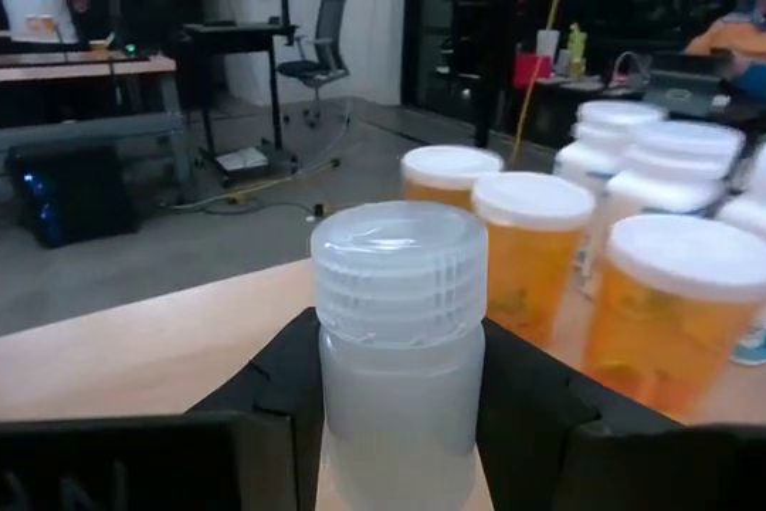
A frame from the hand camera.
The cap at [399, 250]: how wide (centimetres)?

About 3.2 cm

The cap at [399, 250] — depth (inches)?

About 3.1 in

